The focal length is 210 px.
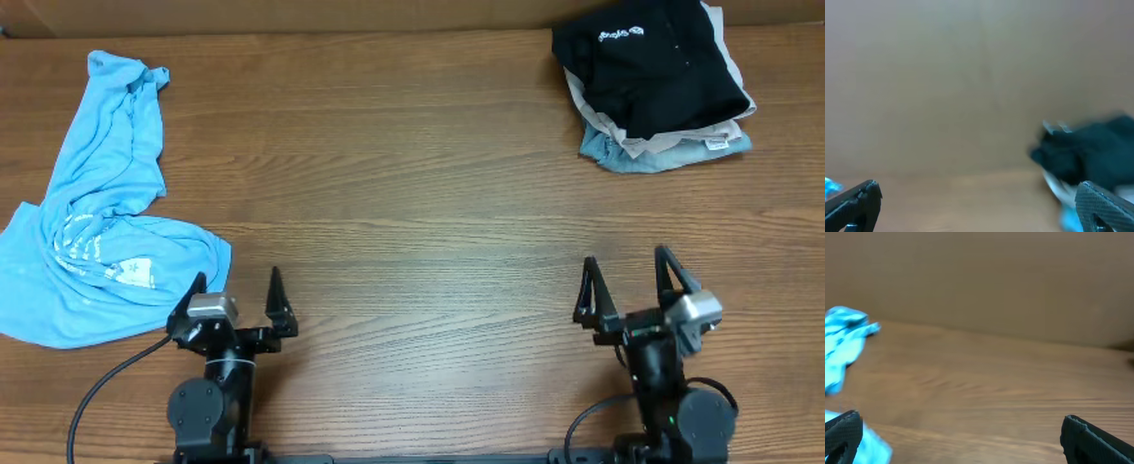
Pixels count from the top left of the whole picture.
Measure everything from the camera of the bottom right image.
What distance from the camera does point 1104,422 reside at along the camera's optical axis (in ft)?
1.211

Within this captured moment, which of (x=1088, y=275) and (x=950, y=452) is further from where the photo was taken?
(x=1088, y=275)

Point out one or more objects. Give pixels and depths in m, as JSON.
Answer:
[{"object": "brown cardboard wall", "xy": [981, 276], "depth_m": 0.542}]

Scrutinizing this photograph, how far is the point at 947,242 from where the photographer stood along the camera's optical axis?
1.620ft

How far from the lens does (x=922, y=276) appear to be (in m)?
0.535

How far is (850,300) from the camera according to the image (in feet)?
1.847

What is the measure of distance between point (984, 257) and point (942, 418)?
39.4cm

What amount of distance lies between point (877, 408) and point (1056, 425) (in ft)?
0.928

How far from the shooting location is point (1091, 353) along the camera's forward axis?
612mm

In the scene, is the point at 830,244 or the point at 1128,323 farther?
the point at 1128,323

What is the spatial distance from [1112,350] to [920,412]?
0.610m

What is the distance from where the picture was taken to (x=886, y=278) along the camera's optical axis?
534 millimetres

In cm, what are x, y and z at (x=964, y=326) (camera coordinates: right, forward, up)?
(-4.4, 61.8, 6.4)

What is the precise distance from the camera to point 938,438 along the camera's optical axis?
283 millimetres

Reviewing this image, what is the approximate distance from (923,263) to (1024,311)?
11.79 inches

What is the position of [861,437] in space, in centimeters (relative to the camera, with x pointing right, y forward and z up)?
(-5.5, 9.3, -4.2)

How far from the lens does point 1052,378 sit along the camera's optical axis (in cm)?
46.7

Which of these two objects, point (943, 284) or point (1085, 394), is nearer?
point (1085, 394)
